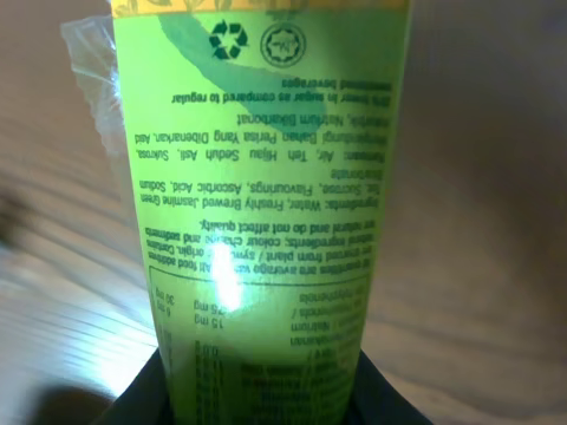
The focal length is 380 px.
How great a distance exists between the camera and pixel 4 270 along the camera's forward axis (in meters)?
0.232

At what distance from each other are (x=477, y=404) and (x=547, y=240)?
0.109 metres

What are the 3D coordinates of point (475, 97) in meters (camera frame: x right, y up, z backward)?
(0.119, 0.072, -0.249)

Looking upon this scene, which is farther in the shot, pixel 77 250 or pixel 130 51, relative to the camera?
pixel 77 250

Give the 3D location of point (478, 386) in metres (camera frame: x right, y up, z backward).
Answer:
(0.118, -0.106, -0.243)

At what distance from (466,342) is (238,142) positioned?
24.2 centimetres

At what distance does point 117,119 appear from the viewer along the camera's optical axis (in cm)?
23.9

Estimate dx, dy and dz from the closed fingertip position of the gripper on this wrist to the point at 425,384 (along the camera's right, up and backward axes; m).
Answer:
(0.095, -0.071, -0.147)

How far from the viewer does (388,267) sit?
0.799 ft

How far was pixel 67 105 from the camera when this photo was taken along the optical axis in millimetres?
237

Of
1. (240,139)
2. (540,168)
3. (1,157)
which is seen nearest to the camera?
(240,139)

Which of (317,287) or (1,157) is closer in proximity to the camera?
(317,287)

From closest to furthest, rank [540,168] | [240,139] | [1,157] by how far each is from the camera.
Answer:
[240,139]
[1,157]
[540,168]

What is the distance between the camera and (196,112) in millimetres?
52

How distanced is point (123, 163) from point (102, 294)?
0.279 feet

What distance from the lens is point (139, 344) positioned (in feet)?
0.769

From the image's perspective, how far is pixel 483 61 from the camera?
250 mm

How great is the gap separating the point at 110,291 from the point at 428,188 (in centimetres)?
21.0

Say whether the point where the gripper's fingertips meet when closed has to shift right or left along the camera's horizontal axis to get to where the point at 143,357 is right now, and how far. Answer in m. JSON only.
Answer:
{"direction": "left", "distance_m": 0.079}

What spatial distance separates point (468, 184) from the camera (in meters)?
0.248

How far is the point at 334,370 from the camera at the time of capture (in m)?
0.060

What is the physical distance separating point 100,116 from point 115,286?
0.110 m

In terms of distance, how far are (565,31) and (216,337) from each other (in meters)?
0.300

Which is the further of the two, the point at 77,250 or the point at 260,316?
the point at 77,250

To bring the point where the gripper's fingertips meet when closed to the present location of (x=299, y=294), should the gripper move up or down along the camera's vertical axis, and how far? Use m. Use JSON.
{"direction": "up", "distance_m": 0.022}

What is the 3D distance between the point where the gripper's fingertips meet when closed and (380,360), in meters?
0.171

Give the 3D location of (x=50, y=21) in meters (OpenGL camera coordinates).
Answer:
(-0.153, 0.126, -0.237)
